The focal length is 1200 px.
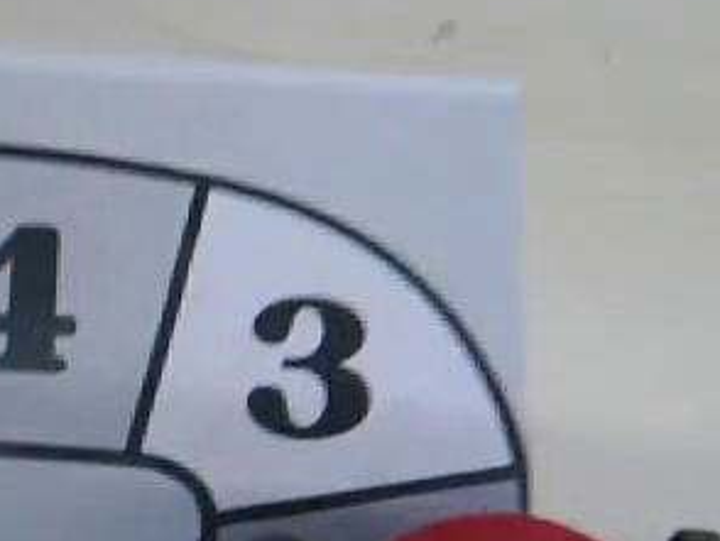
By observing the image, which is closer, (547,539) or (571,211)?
(547,539)

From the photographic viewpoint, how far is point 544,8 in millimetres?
203

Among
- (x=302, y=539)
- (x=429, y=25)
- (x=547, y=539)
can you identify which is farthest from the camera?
(x=429, y=25)

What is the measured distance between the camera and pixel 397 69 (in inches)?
7.82

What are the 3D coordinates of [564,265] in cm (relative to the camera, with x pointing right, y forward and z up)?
(3.3, 19.2, 0.1)

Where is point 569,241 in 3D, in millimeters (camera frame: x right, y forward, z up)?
(34, 193, 5)

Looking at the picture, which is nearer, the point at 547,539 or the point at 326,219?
the point at 547,539

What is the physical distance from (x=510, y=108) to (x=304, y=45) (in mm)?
35

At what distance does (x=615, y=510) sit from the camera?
0.597 ft

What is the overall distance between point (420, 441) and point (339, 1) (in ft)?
0.242

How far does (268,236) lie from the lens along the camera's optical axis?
19.0cm

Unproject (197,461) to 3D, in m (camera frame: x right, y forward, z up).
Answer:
(-0.024, 0.181, -0.029)

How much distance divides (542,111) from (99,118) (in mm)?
71

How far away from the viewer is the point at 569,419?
18.5 centimetres

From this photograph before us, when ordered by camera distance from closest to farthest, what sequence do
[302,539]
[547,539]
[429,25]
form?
1. [547,539]
2. [302,539]
3. [429,25]

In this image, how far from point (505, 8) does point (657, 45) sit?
2.6 centimetres

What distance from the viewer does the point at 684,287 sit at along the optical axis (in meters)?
0.192

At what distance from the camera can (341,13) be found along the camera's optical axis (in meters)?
0.201

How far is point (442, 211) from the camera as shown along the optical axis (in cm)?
19.2

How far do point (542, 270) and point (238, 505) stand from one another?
0.197ft

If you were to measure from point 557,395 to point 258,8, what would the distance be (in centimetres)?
7.9

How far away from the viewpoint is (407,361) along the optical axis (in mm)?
186
